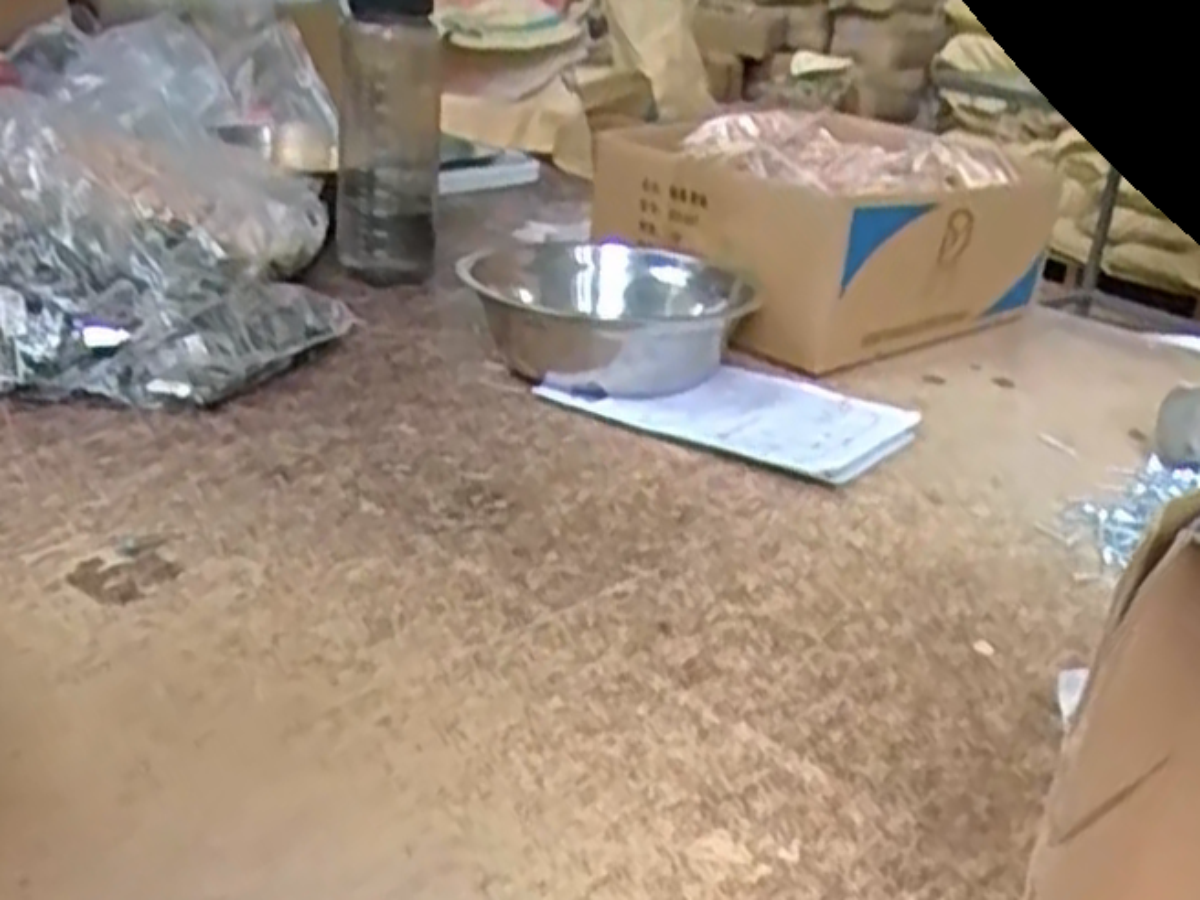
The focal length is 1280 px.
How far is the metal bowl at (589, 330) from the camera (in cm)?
91.0
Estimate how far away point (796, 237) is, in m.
1.01
